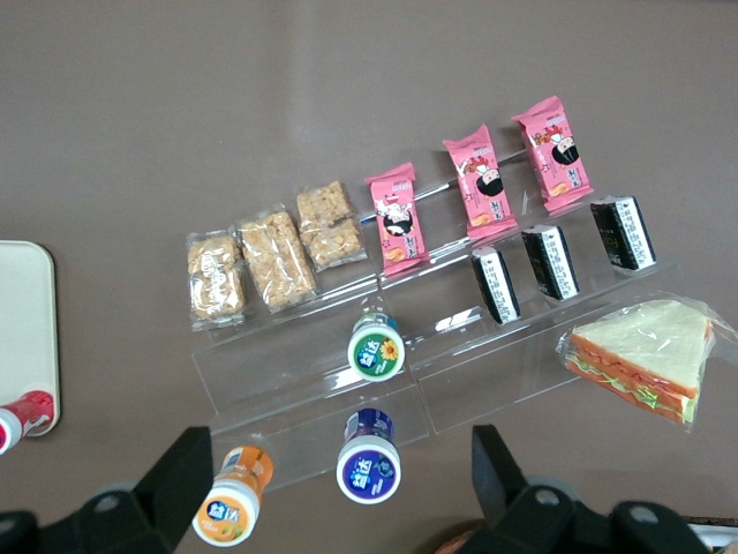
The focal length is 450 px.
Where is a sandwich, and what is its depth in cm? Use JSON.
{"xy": [647, 351], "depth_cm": 37.3}
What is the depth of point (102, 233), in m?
0.58
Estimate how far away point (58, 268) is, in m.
0.59
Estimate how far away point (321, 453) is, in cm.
61.0
